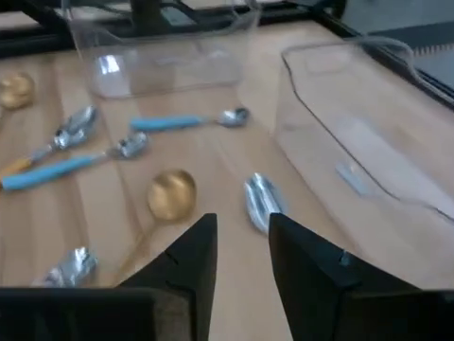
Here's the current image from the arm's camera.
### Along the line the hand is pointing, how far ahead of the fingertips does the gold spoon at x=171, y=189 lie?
0.175 meters

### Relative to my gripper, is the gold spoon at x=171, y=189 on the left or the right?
left

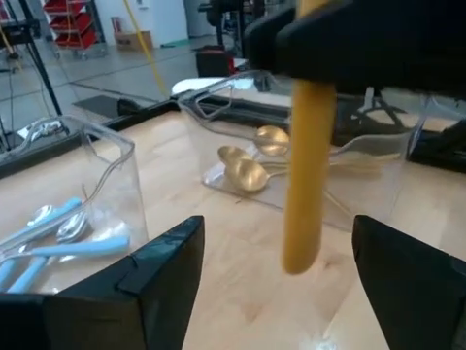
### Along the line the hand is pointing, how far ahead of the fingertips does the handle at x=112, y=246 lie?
0.169 meters

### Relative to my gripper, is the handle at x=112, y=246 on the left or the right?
left

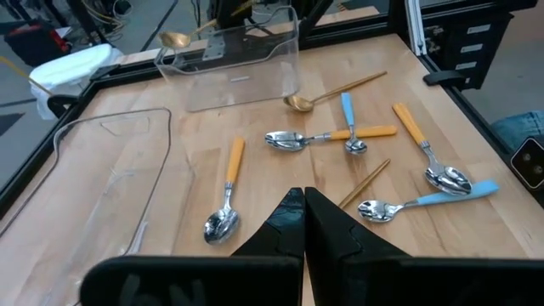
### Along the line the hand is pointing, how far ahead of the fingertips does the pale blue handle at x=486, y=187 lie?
0.183 meters

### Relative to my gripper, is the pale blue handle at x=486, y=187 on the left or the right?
right

